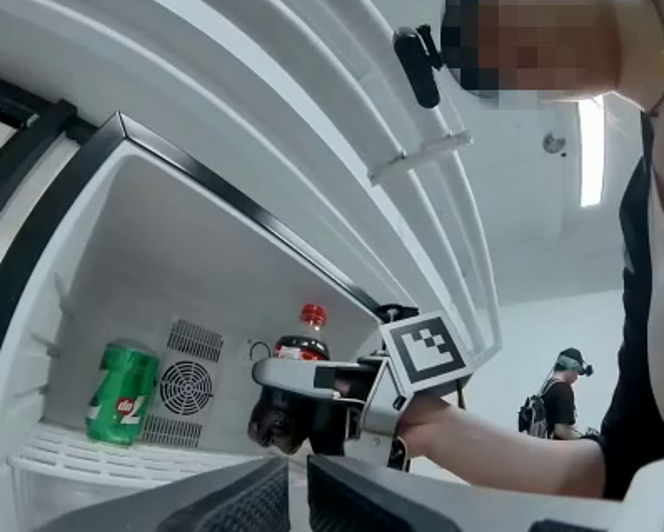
distance from the cola bottle at (306, 347) to the green can at (122, 392):
20.0 cm
sensor-to-pixel (326, 230) distance:
110.4 cm
pixel (286, 190)–pixel (326, 230) distance:
24.9 cm
